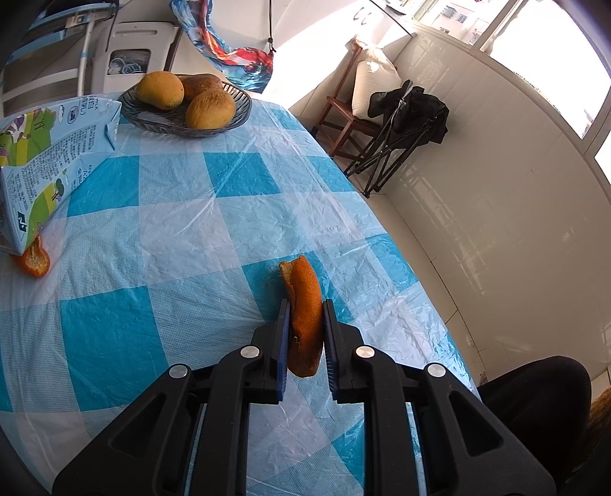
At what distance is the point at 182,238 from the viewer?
12.4 cm

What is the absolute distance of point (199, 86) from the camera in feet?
0.624

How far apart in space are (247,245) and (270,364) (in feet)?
0.278

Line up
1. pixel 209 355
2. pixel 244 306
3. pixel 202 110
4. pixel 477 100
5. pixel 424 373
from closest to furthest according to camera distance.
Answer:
pixel 424 373
pixel 209 355
pixel 244 306
pixel 202 110
pixel 477 100

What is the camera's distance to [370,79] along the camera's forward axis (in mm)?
945

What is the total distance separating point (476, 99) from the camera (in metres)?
0.756

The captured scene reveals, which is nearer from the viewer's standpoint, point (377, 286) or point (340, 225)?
point (377, 286)

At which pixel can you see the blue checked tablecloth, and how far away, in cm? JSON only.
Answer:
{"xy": [183, 214], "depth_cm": 13.4}

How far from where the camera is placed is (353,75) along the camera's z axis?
1044mm

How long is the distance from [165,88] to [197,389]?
10.01 inches

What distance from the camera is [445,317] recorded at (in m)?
0.926

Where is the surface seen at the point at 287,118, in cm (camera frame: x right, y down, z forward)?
(-2.2, -17.5, 28.3)

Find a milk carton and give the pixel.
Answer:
[46, 160]

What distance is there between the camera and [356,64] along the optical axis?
0.987 metres

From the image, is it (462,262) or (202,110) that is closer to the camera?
(202,110)

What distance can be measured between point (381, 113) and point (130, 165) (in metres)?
1.120

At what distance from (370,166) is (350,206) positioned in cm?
118.5

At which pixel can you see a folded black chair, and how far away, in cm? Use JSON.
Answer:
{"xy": [405, 130], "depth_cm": 88.8}

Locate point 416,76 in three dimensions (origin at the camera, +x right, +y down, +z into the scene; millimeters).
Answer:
(661, -1006, 986)

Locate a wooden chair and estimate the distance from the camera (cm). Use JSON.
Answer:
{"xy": [354, 121], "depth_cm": 103.0}

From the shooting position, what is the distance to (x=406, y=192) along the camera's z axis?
1.226 metres
